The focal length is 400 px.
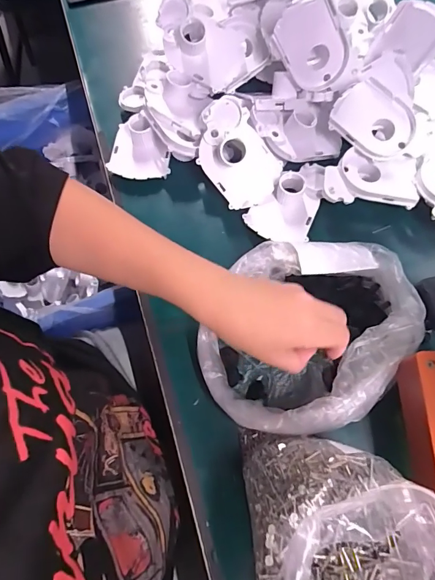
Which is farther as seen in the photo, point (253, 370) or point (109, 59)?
point (109, 59)

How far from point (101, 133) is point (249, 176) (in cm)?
19.1

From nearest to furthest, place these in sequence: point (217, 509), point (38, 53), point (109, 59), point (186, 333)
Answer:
1. point (217, 509)
2. point (186, 333)
3. point (109, 59)
4. point (38, 53)

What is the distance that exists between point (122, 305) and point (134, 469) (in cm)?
26.4

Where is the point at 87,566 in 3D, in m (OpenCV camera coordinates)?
(-0.074, 0.157, 0.226)

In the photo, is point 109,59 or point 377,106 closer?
point 377,106

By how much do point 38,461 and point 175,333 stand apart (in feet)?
0.603

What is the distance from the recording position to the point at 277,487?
0.880 ft

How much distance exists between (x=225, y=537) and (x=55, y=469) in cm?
17.9

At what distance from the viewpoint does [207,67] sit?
431 millimetres

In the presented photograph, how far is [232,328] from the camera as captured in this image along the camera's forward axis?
0.311 metres

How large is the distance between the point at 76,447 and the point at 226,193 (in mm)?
280

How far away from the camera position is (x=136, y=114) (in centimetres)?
43.7

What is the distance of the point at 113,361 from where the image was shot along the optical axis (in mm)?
518

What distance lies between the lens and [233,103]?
39.7 centimetres

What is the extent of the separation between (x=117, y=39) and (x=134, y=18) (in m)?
0.045

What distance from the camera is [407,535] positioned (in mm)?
243

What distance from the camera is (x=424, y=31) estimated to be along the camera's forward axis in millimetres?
399

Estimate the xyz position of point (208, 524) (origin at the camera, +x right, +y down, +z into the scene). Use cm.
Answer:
(-0.8, 19.3, 32.9)

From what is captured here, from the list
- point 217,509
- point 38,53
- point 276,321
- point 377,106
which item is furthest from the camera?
point 38,53

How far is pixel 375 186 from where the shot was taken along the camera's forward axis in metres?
0.411

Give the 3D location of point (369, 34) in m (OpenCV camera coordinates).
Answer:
(0.177, -0.297, 0.463)

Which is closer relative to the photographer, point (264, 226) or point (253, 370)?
point (253, 370)
